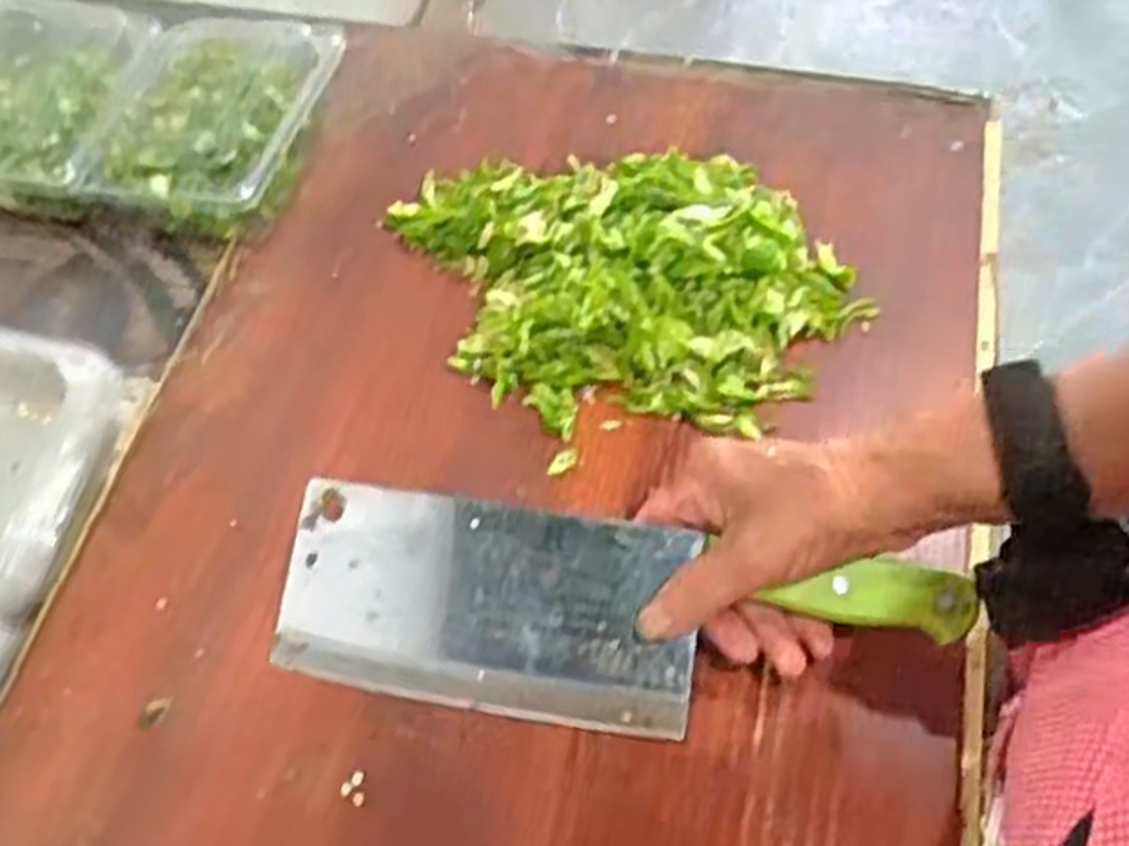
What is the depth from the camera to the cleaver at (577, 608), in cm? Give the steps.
Opposite edges: (291, 546), (959, 640)
True size parallel to the image plane ≈ 29.0 cm
Apparent size = sqrt((959 - 291)^2 + (640 - 546)^2) = 675 px
Focal length ≈ 1090 px
Depth = focal length * true size / apparent size = 1090 * 29.0 / 675 = 46.8 cm
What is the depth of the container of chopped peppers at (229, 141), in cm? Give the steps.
Opposite edges: (274, 21), (167, 225)
True size parallel to the image plane ≈ 13.0 cm
Apparent size = sqrt((274 - 167)^2 + (225 - 21)^2) = 230 px
Depth = focal length * true size / apparent size = 1090 * 13.0 / 230 = 61.6 cm
